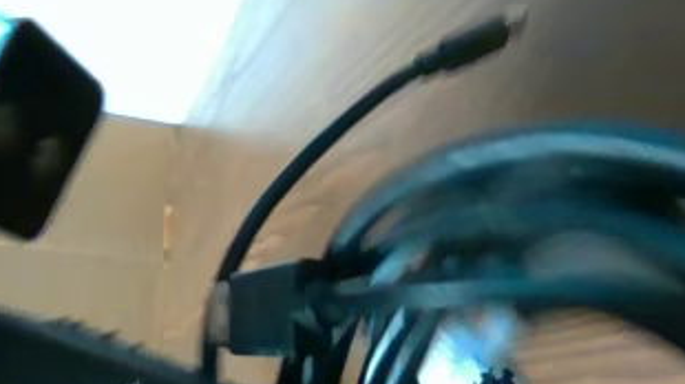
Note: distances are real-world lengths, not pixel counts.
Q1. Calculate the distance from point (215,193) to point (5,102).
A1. The distance is about 668 millimetres.

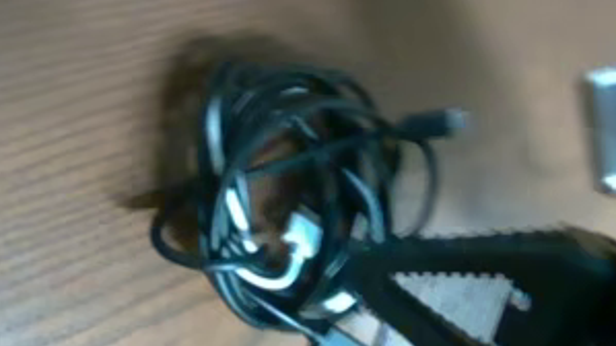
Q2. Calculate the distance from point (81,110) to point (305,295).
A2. The distance is about 119 millimetres.

